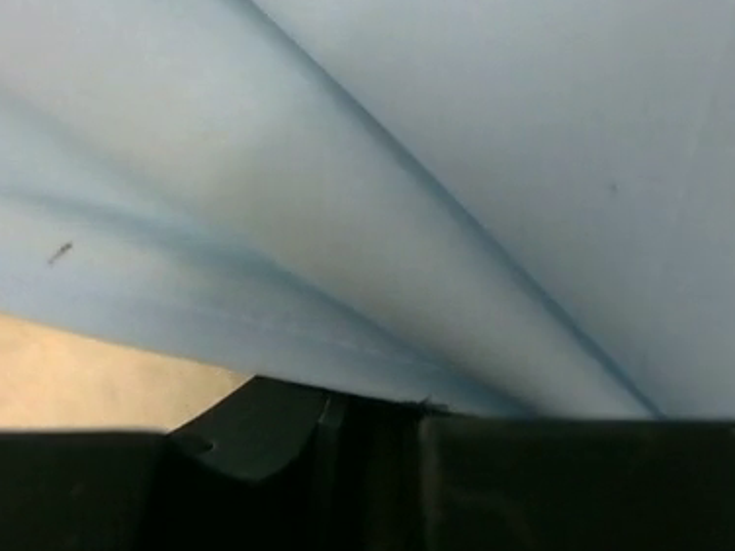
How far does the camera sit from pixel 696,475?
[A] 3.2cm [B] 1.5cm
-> [A] 3.2cm
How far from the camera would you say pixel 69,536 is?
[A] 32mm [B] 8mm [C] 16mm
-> [A] 32mm
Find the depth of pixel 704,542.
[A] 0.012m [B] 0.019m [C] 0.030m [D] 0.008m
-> [C] 0.030m
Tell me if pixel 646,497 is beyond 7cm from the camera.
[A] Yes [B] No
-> [B] No
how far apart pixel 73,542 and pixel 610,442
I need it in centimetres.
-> 2.3cm
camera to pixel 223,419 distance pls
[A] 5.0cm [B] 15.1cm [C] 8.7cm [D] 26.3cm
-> [C] 8.7cm
